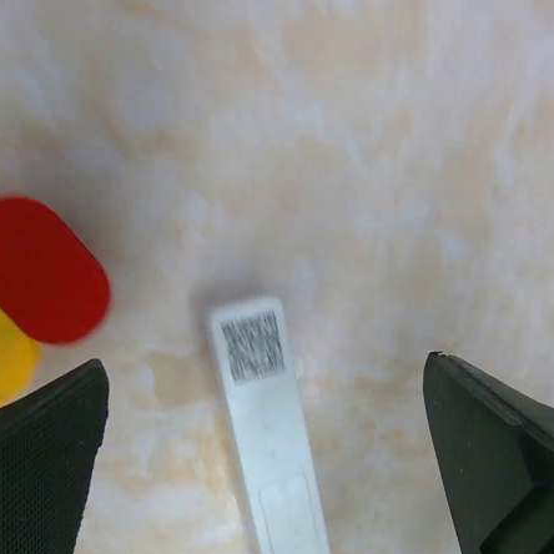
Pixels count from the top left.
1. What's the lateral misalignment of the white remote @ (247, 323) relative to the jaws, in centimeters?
1.2 cm to the left
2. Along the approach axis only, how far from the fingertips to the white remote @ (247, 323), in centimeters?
around 6.9 cm
